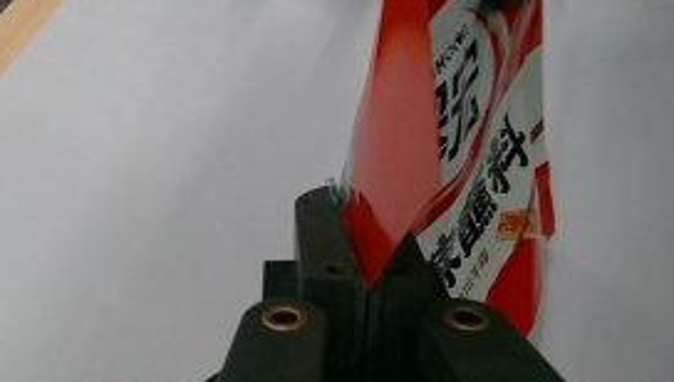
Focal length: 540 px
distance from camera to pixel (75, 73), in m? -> 0.396 m.
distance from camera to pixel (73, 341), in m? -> 0.278 m.
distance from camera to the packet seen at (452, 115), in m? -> 0.155 m.
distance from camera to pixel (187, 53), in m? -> 0.395 m.
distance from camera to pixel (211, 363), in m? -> 0.265 m.
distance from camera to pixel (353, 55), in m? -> 0.373 m.
